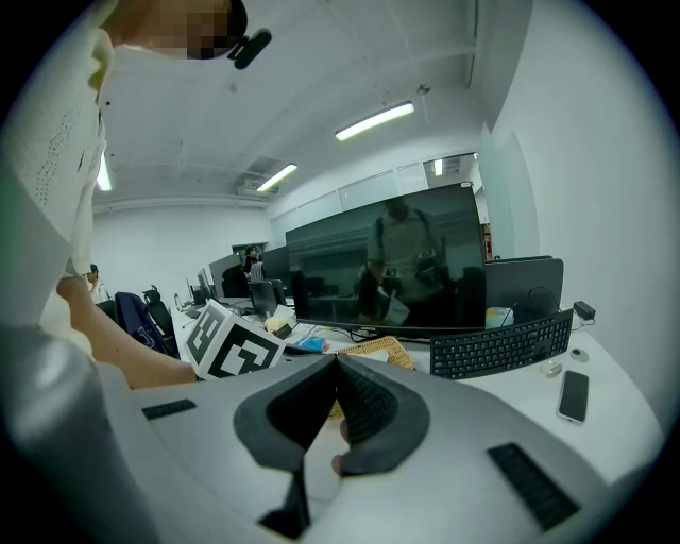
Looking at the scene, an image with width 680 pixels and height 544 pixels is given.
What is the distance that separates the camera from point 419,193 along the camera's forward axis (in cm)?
34.9

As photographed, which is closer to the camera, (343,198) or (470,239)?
(470,239)

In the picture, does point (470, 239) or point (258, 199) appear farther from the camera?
point (258, 199)

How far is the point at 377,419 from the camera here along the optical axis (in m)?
0.062

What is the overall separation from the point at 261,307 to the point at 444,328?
3.354 ft

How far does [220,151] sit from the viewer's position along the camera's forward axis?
215.8 centimetres

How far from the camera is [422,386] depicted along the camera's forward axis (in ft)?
0.197

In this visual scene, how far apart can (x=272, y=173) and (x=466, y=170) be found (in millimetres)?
3971

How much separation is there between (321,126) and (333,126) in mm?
275

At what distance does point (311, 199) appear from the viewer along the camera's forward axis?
10.765ft

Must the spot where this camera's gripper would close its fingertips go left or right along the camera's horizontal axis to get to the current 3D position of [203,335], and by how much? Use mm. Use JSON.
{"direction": "left", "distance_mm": 122}

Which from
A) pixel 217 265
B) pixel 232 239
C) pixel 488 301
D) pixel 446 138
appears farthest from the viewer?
pixel 232 239

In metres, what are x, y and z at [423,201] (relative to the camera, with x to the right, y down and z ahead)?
(0.203, -0.175, 0.345)

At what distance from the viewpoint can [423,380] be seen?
0.064 metres

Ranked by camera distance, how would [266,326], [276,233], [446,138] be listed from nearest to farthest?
[266,326], [446,138], [276,233]

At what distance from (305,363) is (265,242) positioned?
15.492 feet

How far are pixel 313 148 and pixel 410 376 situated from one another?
395.4cm

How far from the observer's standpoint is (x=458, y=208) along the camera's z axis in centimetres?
30.5

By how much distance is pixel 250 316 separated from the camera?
103.6cm

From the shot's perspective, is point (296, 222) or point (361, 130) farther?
point (296, 222)

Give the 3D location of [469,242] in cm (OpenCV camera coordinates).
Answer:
(29.3, -6.9, 30.2)

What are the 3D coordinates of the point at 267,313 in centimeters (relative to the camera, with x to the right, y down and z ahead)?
(-47.7, 26.9, 98.4)

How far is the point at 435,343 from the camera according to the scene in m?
0.314

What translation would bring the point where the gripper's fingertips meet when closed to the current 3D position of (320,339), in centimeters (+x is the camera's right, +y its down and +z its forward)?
(-6.5, 19.2, 45.6)

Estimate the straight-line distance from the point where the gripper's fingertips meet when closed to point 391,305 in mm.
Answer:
342

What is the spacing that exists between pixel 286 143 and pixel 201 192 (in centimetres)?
211.0

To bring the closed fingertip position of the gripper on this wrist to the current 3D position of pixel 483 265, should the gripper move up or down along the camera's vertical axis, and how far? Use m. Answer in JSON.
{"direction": "up", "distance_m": 0.071}
